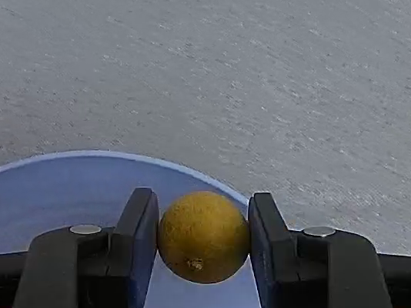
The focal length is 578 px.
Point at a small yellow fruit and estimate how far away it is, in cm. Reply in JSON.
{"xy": [204, 236], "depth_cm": 12.9}
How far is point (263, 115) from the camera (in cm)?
26.8
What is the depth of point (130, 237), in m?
0.111
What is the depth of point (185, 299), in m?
0.217
